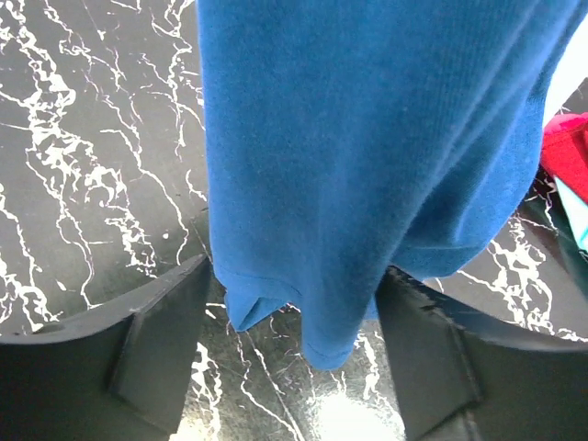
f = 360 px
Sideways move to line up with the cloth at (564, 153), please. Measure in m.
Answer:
Compared with the fingertips, the cloth at (564, 153) sits off to the side by 0.263 metres to the right.
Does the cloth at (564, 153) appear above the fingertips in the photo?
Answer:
Yes.
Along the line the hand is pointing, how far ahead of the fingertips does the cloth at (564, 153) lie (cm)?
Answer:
Projected onto the approach axis, the distance from the fingertips to the cloth at (564, 153) comes to 19.6 centimetres.
